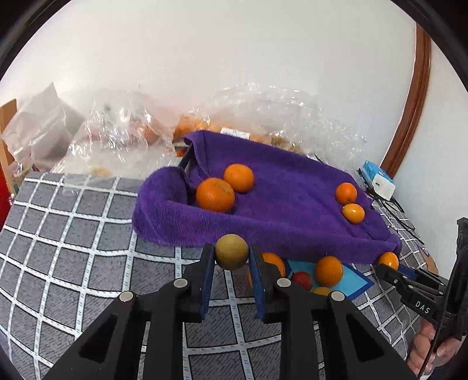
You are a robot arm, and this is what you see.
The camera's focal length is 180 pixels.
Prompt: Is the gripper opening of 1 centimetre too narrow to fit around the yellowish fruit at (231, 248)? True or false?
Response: true

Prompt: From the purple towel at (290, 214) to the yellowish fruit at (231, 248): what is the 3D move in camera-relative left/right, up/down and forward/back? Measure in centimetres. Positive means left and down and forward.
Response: 7.6, 1.3, -11.7

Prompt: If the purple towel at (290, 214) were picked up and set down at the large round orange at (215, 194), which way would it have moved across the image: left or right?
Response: left

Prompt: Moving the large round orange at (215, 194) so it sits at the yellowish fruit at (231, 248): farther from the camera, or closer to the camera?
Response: closer

